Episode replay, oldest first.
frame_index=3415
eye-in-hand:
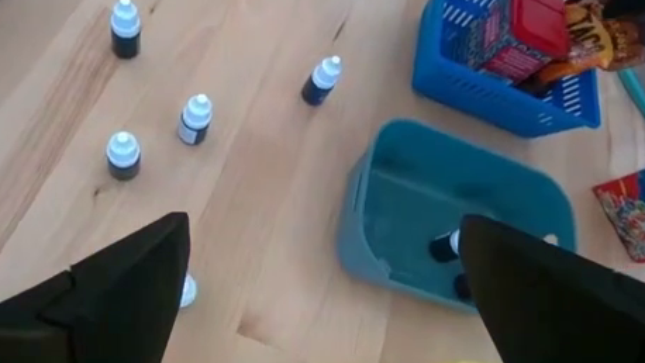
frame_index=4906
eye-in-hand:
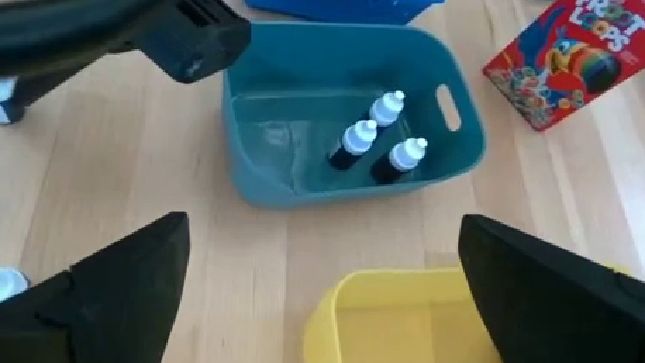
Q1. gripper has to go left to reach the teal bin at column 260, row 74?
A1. yes

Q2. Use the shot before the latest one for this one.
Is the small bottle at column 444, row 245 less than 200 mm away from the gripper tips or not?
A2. no

